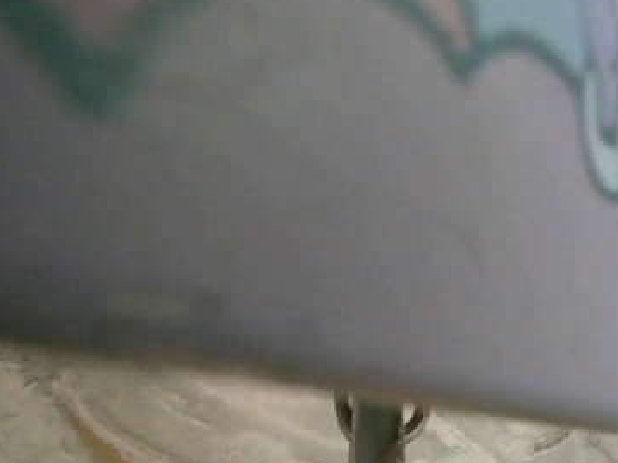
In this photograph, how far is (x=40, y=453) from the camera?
87 millimetres

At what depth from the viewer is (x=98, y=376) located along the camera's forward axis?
0.305ft

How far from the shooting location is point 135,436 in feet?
0.317

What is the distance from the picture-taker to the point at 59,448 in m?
0.089

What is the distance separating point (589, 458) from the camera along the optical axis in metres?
0.204

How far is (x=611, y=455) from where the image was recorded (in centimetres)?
21.6

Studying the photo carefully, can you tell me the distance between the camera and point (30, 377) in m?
0.087
